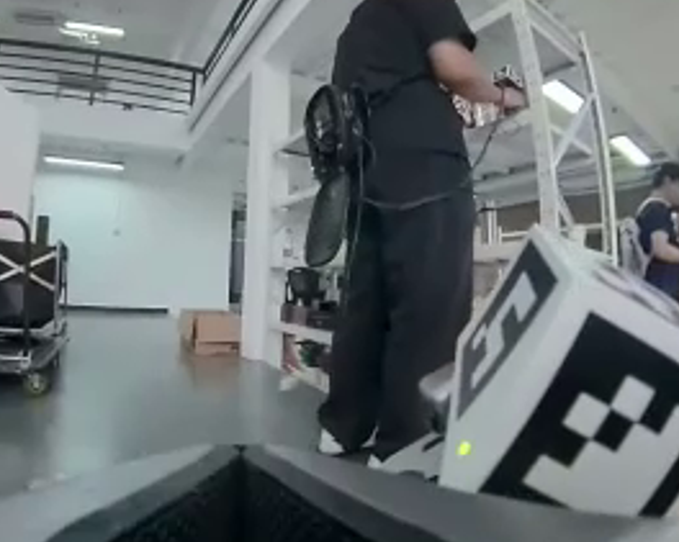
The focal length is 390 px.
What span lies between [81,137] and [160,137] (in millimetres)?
1033

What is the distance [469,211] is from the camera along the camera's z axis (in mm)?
1101

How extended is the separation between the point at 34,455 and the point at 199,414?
27.94 inches

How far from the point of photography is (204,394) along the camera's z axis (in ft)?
5.94

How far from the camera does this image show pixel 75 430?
113.3 cm

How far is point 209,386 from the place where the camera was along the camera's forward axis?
6.411 ft

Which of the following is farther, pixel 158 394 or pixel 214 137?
pixel 214 137

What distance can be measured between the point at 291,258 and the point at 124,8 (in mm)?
6273

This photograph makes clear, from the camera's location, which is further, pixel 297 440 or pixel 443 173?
pixel 297 440

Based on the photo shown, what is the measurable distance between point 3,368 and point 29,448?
0.51 metres

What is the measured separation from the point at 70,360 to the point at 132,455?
1.47 meters

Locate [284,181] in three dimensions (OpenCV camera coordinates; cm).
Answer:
(-39.4, -67.0, 281.6)

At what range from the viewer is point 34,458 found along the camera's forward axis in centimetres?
86.6

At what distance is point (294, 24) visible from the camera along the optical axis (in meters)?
2.37

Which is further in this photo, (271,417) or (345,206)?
(271,417)

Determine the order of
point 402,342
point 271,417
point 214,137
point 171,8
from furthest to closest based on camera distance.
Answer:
point 171,8, point 214,137, point 271,417, point 402,342

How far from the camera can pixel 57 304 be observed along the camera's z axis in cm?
204.4

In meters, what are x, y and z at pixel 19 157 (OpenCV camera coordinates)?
(-2.579, -0.945, 2.393)

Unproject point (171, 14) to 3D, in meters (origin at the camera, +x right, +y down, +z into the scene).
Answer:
(-2.779, -4.653, 5.633)

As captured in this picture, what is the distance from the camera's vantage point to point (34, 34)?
5029 mm

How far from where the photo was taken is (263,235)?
2.71 metres

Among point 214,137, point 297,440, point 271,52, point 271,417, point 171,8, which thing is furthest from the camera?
point 171,8

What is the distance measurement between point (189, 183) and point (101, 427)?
16.734 feet
